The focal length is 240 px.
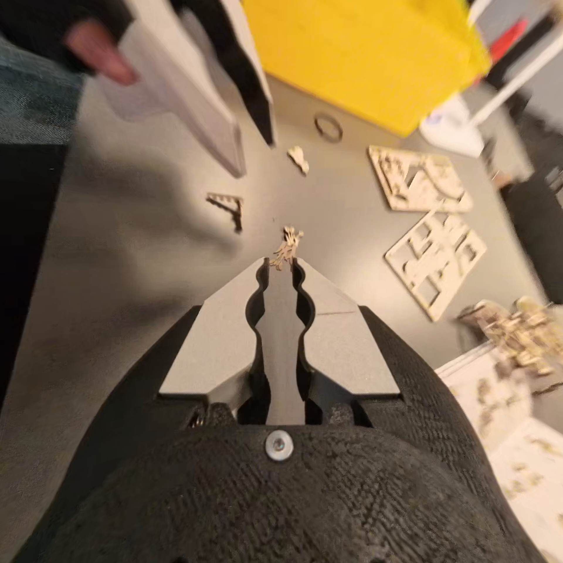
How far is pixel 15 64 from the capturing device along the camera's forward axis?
86.1 cm

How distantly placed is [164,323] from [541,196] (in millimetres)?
664

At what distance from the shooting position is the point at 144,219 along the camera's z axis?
175 millimetres

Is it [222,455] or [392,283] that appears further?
[392,283]

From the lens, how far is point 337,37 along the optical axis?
23.9 cm

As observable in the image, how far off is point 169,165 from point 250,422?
20.8 centimetres

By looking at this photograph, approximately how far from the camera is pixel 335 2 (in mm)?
214

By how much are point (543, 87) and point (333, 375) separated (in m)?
4.592

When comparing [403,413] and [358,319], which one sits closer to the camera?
[403,413]

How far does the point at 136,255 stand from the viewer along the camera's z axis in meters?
0.166

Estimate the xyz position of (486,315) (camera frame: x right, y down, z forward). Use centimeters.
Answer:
(23.4, 3.9, 26.9)

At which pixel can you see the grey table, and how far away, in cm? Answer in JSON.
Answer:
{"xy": [152, 289], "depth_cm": 16.3}

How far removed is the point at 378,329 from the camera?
0.084 m

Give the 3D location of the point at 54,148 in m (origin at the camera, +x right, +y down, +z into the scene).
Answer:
(-0.224, -0.132, 0.234)

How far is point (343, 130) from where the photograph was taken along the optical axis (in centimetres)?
30.1

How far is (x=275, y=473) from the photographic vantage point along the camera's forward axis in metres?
0.046

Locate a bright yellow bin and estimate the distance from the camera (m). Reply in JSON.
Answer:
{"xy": [359, 57], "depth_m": 0.256}

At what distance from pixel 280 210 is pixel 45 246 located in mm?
172

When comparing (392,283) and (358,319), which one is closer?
(358,319)

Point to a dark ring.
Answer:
(328, 126)
